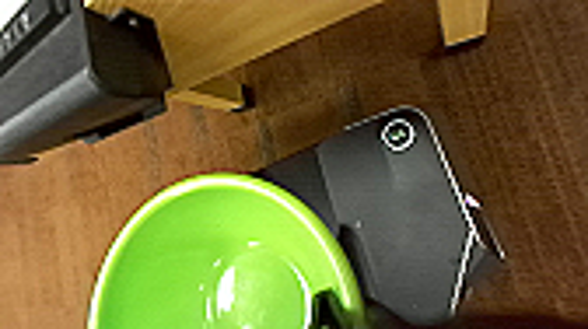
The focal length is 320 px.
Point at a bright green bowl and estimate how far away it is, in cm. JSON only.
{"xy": [222, 264], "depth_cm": 17.7}
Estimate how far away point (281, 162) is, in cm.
77.3
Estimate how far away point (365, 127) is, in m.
0.609
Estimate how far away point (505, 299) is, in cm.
71.4
